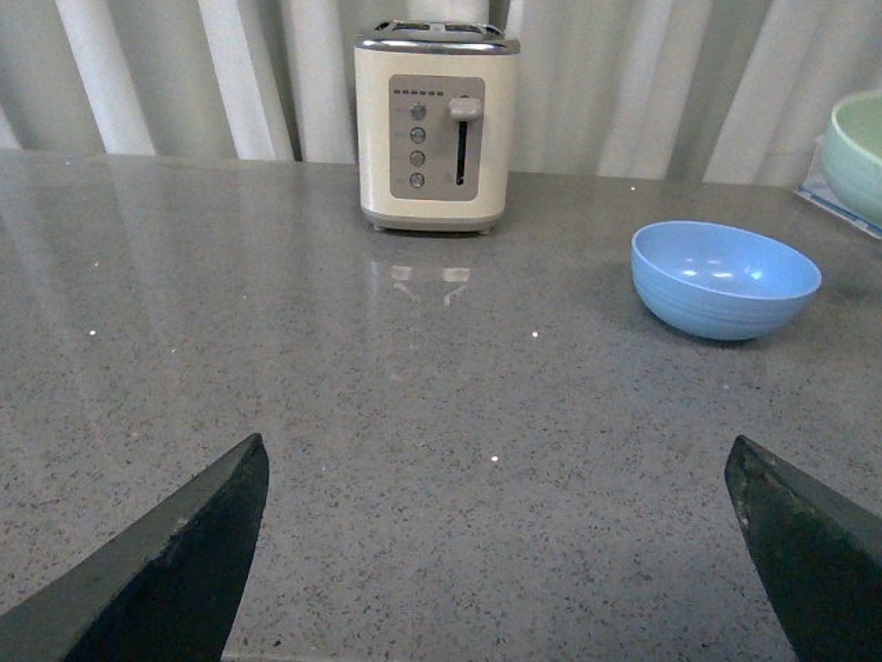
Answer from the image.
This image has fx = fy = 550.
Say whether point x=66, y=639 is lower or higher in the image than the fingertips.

lower

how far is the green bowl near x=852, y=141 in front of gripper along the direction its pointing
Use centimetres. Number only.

29.4

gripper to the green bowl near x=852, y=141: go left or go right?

right

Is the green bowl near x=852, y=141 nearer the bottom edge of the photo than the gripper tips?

no

